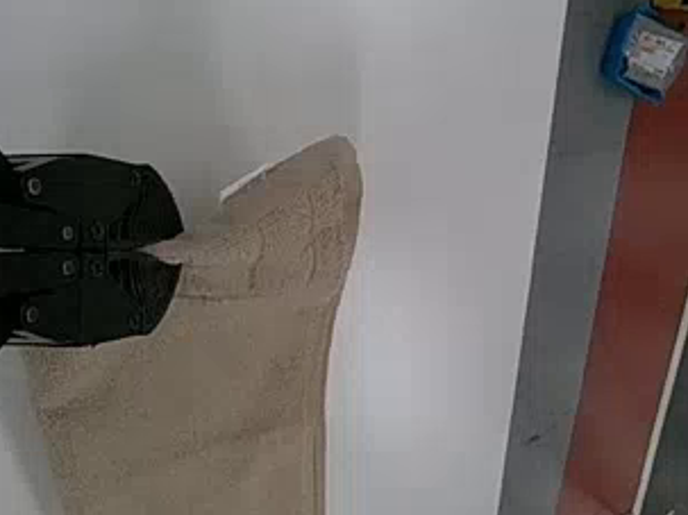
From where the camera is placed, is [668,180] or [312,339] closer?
[312,339]

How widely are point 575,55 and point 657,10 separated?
18.40 inches

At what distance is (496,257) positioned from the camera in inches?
16.41

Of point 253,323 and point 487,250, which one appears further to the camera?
point 487,250

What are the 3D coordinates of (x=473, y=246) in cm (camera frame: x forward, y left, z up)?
(39.8, -10.5, 0.9)

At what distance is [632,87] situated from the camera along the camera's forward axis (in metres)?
1.662

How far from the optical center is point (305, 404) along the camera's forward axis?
1.115 ft

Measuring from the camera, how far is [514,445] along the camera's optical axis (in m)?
2.085

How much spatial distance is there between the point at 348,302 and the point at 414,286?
0.194 ft

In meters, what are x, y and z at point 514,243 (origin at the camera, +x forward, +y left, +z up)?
(0.424, -0.147, 0.012)

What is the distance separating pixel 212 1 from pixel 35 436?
0.249m

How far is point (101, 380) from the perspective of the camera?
264mm

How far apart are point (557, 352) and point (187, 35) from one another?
210.4cm

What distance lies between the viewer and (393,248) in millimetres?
356

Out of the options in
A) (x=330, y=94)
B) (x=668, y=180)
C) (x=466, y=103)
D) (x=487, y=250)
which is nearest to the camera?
(x=330, y=94)

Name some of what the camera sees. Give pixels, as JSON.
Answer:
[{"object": "small white tag", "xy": [239, 184]}]

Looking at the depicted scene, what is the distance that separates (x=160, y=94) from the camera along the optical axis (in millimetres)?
247

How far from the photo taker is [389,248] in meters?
0.354
